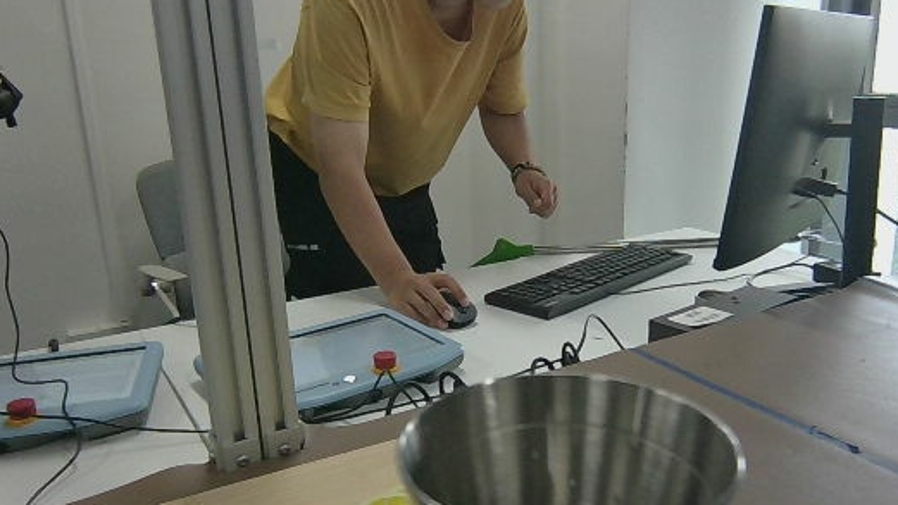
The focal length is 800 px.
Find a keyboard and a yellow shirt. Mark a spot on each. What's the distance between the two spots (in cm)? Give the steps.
Keyboard: pixel (579, 285), depth ≈ 134.9 cm
Yellow shirt: pixel (373, 61), depth ≈ 141.5 cm
Difference in the image plane ≈ 53.4 cm
Depth difference = 141.5 - 134.9 = 6.6 cm
Straight-line distance = √(difference in the image plane² + depth difference²) = √(53.4² + 6.6²) = 53.8 cm
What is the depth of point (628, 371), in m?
0.791
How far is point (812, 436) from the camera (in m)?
0.654
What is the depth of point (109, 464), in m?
0.831
